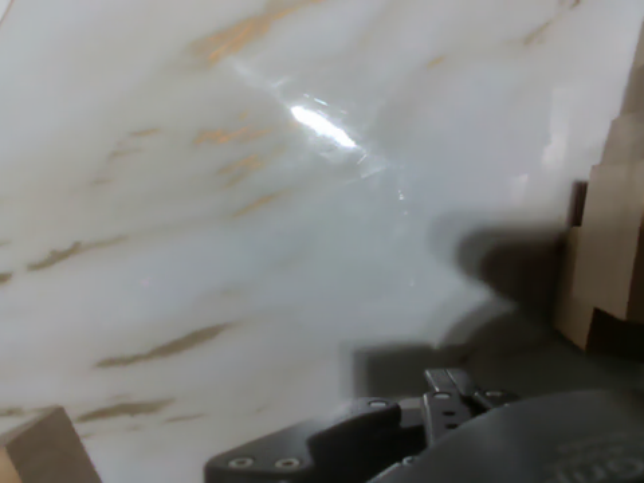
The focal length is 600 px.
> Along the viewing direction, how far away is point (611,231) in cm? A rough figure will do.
20
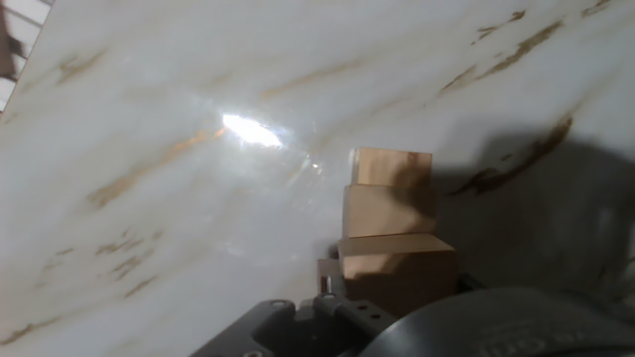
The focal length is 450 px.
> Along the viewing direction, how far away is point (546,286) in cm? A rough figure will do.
36
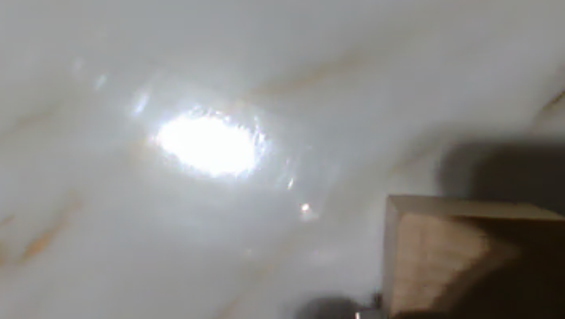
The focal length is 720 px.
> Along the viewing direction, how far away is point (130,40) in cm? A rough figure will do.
25
